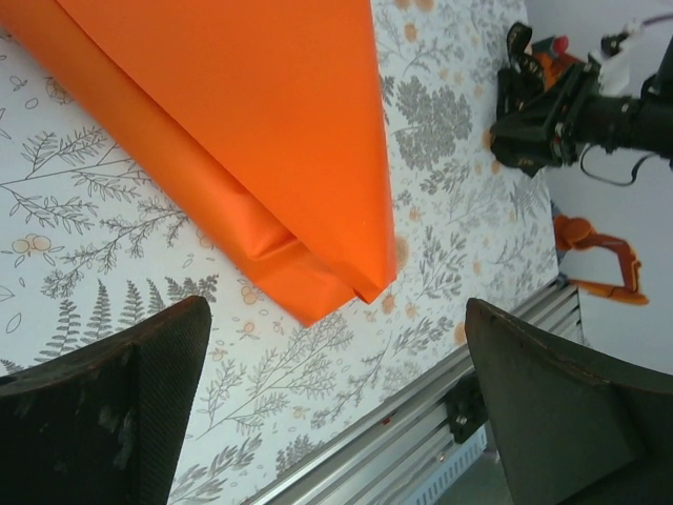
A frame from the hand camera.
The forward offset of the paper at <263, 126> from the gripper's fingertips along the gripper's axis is 16.8 centimetres.
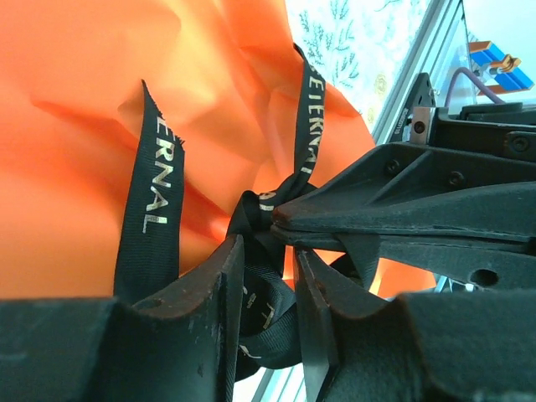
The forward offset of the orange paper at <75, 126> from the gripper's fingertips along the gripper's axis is 2.0 centimetres.
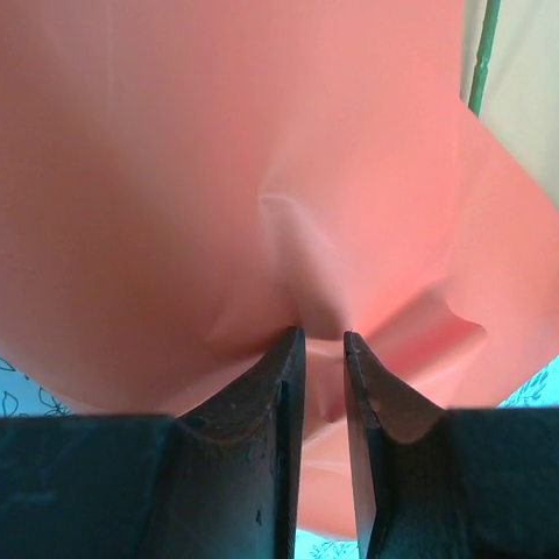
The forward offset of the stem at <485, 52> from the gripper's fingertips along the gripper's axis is 10.5 centimetres.
